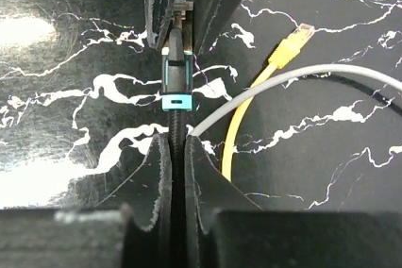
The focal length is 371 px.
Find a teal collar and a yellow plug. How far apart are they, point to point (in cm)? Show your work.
Teal collar: at (176, 99), depth ≈ 13.6 cm
Yellow plug: at (297, 39), depth ≈ 27.7 cm
Gap across the image ≈ 9.9 cm
Depth gap = 27.7 − 13.6 = 14.1 cm
Total distance = √(gap across the image² + depth gap²) = √(9.9² + 14.1²) = 17.2 cm
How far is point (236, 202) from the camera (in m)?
0.083
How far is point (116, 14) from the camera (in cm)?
26.1
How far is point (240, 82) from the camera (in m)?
0.274
